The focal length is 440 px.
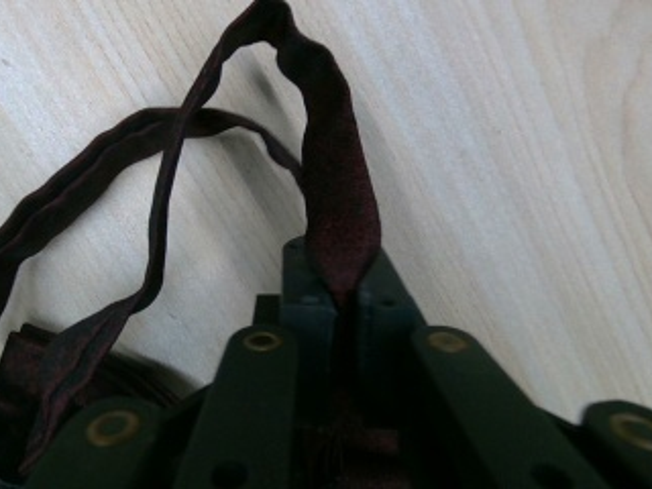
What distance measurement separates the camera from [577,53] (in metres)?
0.121

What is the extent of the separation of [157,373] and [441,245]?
8.3cm

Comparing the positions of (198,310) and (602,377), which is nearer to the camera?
(198,310)

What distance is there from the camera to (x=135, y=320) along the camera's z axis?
113 millimetres

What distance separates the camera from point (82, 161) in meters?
0.104

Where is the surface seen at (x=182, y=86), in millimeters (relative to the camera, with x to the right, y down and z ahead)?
(-36, -39, 107)

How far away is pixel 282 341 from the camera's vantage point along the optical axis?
0.235 feet

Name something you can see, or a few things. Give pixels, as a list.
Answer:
- strap (339, 204)

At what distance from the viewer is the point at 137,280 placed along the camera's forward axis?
11.1 centimetres

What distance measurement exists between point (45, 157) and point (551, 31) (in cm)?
13.3

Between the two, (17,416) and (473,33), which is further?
(473,33)

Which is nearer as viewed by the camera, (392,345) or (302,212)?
(392,345)

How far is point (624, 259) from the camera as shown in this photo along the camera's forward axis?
0.131m

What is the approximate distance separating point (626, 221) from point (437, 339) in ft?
0.288

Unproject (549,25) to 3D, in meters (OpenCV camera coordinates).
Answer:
(0.057, -0.057, 0.119)

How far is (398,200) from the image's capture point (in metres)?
0.119

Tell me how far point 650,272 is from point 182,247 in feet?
0.428

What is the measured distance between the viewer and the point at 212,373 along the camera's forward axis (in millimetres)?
117
